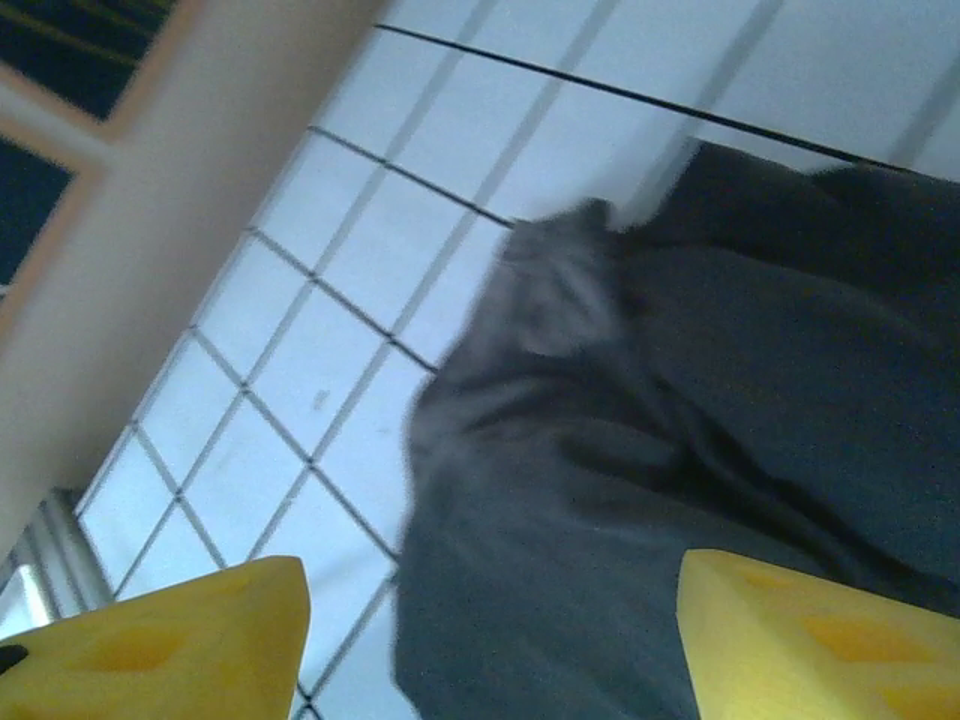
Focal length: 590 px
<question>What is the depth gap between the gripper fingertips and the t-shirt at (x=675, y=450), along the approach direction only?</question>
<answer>Still 0.113 meters.</answer>
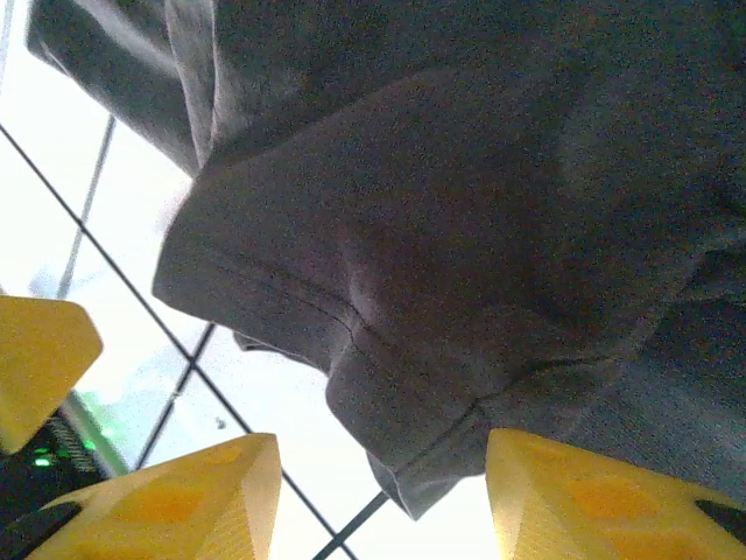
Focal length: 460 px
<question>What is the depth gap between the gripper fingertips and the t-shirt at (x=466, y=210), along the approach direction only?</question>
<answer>Still 0.042 meters.</answer>
